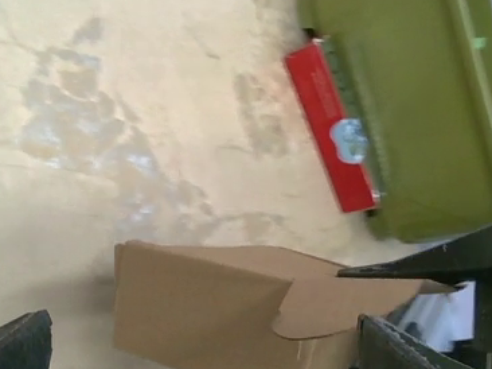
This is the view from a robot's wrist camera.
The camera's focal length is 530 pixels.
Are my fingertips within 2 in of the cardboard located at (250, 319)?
No
